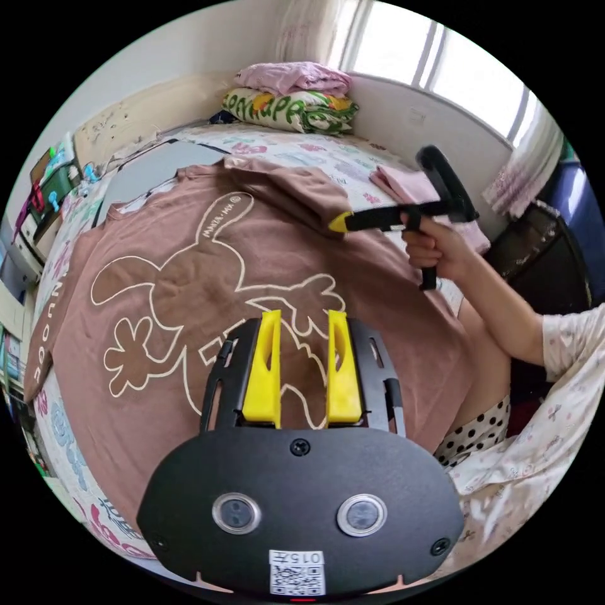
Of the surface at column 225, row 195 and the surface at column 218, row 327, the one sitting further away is the surface at column 225, row 195.
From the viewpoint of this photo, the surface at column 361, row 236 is 31.7 centimeters away.
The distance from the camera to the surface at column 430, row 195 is 46.0 centimeters.
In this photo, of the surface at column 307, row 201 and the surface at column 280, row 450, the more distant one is the surface at column 307, row 201.
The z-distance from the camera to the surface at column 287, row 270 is 25.0 centimeters.
